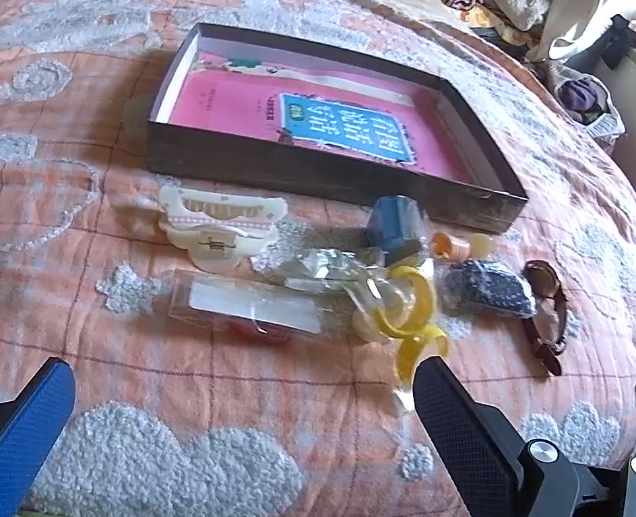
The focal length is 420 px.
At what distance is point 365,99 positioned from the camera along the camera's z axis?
43.0 cm

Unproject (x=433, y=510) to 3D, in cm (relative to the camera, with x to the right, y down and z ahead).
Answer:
(7.4, 14.6, 20.6)

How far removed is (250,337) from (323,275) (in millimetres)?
53

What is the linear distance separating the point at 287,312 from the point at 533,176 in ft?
1.204

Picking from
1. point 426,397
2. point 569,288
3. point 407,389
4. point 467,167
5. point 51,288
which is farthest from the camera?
point 467,167

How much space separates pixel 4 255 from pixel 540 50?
6.487ft

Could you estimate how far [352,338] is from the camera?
236 mm

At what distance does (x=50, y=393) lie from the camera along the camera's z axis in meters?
0.081

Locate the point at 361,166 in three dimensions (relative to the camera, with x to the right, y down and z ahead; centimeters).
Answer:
(3.0, -6.1, 27.6)

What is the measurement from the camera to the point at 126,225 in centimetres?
23.2

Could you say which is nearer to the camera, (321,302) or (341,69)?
(321,302)

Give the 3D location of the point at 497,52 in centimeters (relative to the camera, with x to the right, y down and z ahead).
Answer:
(40.6, -42.9, 75.9)

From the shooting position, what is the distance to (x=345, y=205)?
0.300m

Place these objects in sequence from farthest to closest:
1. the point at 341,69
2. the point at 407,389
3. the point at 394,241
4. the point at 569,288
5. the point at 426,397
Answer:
the point at 341,69 > the point at 569,288 > the point at 394,241 > the point at 407,389 > the point at 426,397

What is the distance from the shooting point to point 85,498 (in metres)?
0.152

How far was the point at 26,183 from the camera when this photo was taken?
0.726 ft

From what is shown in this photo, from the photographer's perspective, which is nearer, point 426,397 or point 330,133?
point 426,397

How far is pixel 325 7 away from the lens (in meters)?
0.671

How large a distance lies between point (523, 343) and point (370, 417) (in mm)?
142

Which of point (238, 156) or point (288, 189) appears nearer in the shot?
point (238, 156)

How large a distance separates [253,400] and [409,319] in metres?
0.090

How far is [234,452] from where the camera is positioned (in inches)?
7.21

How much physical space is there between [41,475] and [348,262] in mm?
203
